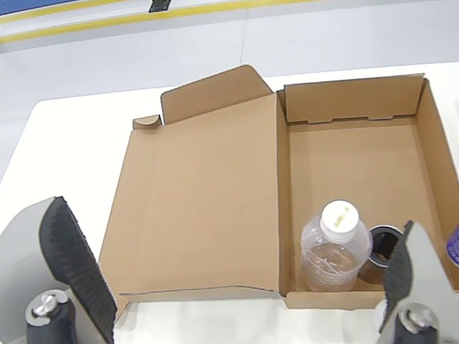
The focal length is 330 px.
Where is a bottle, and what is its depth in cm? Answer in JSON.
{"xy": [337, 242], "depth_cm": 28.4}
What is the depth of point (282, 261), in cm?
40.3
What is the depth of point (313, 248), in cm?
32.0
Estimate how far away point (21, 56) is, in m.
2.230
